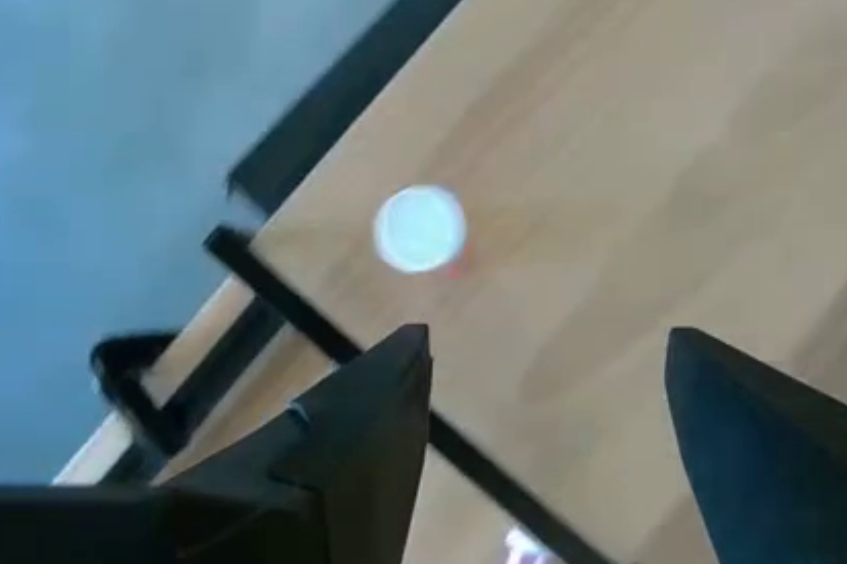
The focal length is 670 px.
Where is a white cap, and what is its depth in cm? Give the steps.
Location: (421, 216)
Opposite edges: (374, 228), (464, 228)
Size in pixels = 464 - 374 = 90 px
Real size ≈ 2.8 cm
Depth = focal length × real size / size in pixels = 670 × 2.8 / 90 = 20.8 cm
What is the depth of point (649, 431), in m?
0.26
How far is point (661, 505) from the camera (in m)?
0.26
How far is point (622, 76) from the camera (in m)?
0.27
